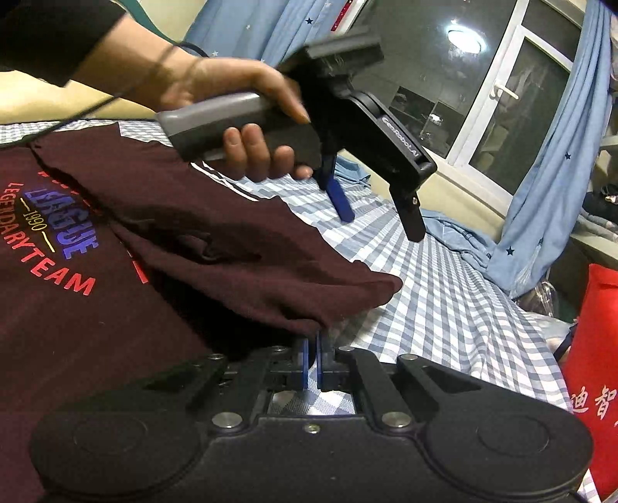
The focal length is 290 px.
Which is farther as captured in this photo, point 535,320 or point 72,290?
point 535,320

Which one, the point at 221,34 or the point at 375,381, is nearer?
the point at 375,381

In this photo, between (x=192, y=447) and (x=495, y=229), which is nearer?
(x=192, y=447)

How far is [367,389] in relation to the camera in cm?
7.0

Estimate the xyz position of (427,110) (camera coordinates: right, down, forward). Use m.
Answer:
(0.591, -0.790, 1.216)

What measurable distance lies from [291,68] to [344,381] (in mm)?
227

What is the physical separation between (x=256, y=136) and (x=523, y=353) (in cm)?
55.6

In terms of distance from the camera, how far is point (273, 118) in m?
0.205

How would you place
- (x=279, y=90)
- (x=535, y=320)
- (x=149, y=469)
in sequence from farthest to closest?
(x=535, y=320), (x=279, y=90), (x=149, y=469)

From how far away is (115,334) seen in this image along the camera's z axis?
0.496 ft

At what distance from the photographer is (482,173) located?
116.1 cm

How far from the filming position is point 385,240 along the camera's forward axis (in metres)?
0.643

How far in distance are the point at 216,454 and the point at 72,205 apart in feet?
1.020

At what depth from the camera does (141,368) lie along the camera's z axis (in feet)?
0.470

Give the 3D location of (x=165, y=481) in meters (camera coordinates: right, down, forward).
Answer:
(-0.025, 0.036, 0.034)

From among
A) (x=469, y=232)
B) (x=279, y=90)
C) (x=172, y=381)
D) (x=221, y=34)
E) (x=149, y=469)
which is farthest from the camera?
(x=221, y=34)

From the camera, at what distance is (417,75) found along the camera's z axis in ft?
3.864

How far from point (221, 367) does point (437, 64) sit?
1644 millimetres

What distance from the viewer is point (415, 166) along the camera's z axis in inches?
7.89

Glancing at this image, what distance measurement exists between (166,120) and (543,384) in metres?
0.597

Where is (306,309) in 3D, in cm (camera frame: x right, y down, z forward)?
(-0.3, 2.9, 19.3)

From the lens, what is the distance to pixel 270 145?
0.217m

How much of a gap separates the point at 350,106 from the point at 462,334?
0.354m
